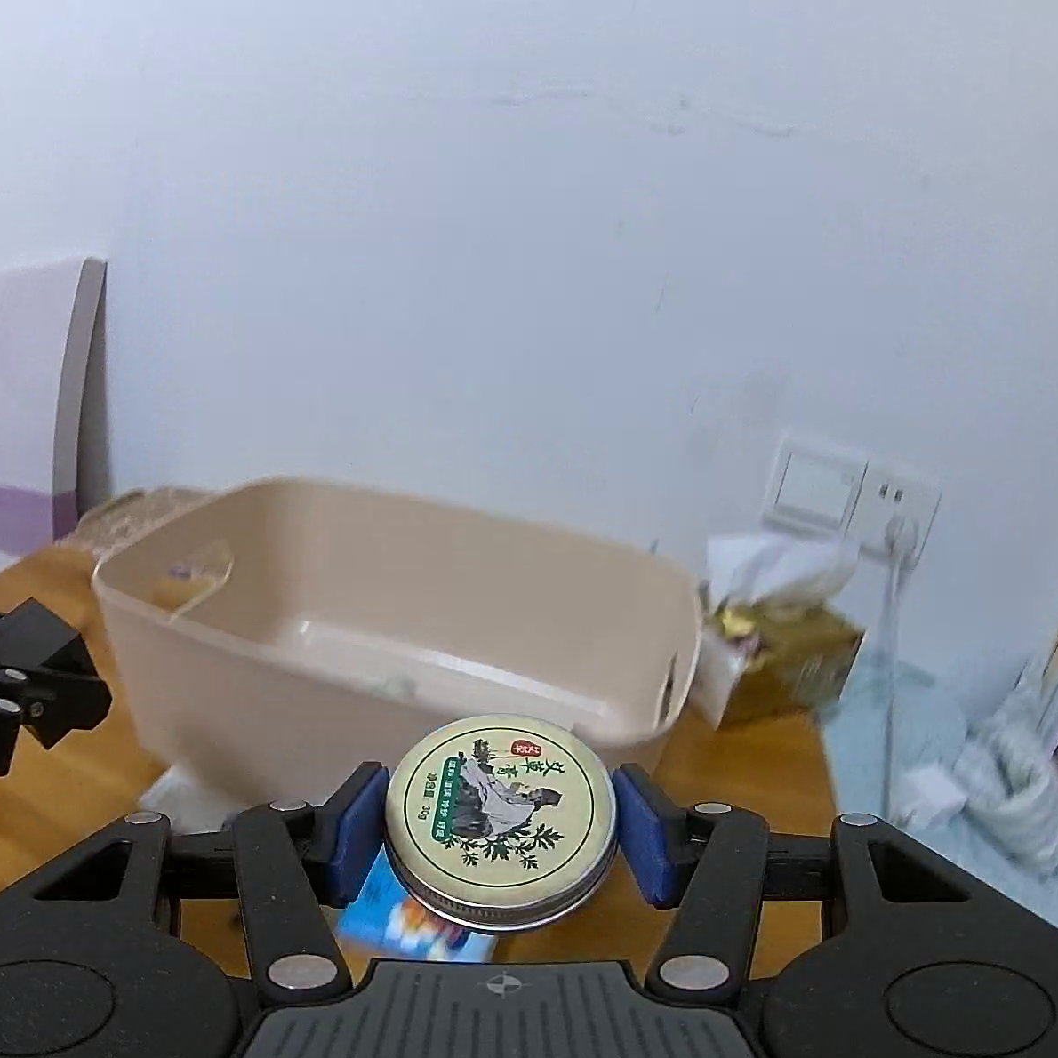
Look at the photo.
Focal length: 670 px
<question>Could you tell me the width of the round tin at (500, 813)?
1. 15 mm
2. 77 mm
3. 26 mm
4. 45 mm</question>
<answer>4</answer>
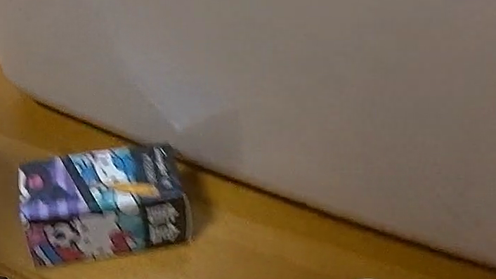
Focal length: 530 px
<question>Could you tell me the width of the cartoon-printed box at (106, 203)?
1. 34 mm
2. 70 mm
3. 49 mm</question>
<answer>1</answer>
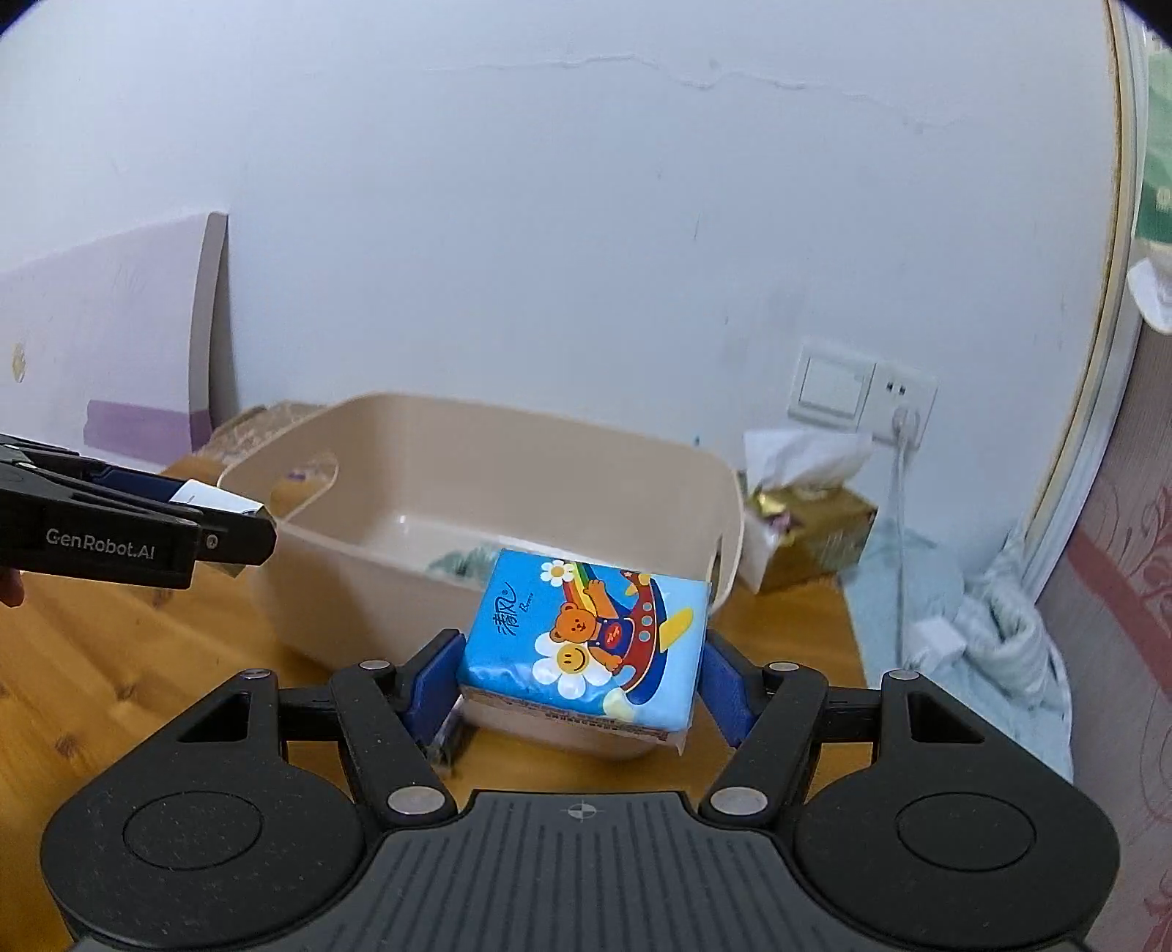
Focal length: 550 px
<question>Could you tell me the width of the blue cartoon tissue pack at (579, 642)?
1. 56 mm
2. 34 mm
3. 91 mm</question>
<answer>1</answer>
